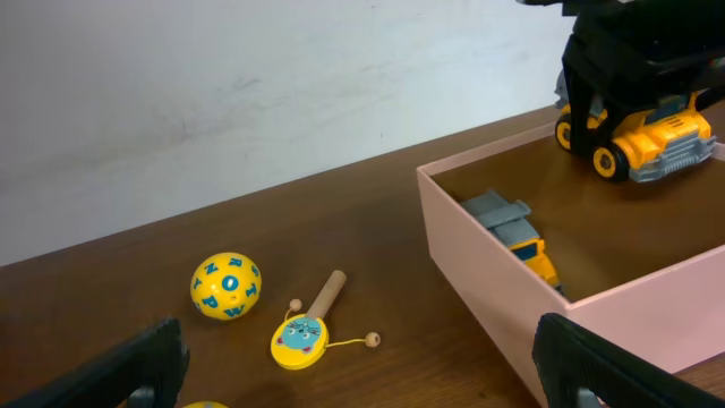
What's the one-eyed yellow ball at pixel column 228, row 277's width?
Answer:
I'd put it at 61 mm.
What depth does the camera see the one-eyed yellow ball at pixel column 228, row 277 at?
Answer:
331 mm.
